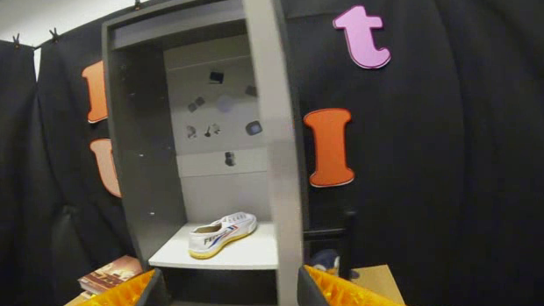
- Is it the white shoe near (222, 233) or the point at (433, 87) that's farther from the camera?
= point at (433, 87)
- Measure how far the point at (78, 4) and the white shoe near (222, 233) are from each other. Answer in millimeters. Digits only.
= 1377
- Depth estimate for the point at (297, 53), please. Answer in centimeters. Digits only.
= 82.3
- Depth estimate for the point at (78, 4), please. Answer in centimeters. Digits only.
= 98.1
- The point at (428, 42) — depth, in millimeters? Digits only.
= 783
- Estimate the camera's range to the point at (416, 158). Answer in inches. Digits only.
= 32.6
